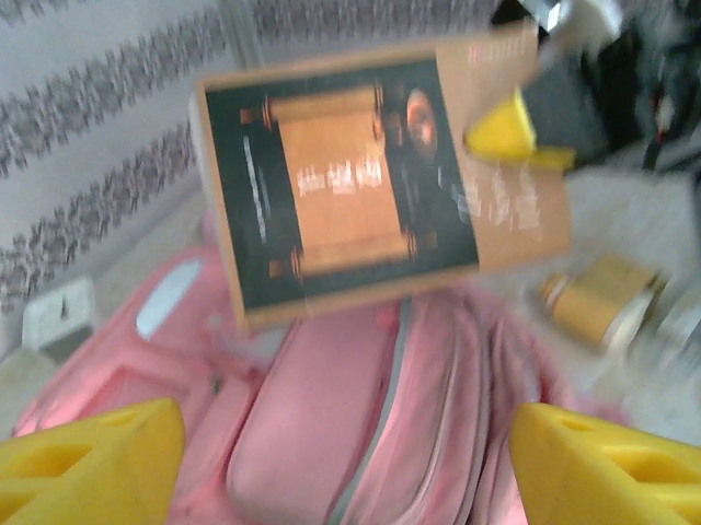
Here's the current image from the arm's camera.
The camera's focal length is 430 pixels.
The book @ [351, 186] is less than 20 centimeters from camera, true?

no

Roughly how far is the book @ [351, 186] from pixel [36, 177] in the actual scene? (in cm)

47.6 centimeters

Can you see whether pixel [171, 448] or pixel [559, 47] is farther from the camera?

pixel [559, 47]

Distance between pixel [562, 66] and pixel [103, 306] please
(in cm)

53.6 centimeters

Judging from the image, how far is pixel [547, 384] from pixel [171, 448]? (in cm)

29.8 centimeters

Let me know the depth of pixel [36, 177]. (in cm)

52.4 centimeters

